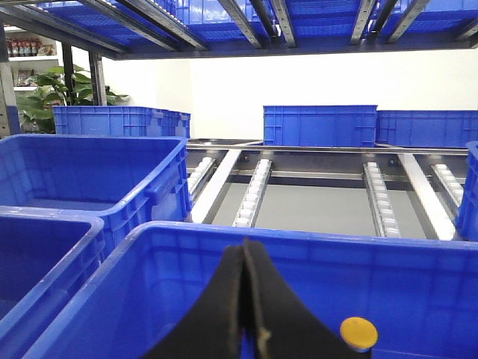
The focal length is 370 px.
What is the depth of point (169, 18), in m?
1.571
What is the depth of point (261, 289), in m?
0.085
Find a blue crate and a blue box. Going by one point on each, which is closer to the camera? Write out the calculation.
Blue crate: at (332, 126), depth ≈ 144.2 cm
Blue box: at (414, 287), depth ≈ 41.9 cm
Depths: 41.9 < 144.2
Answer: blue box
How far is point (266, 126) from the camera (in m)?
1.497
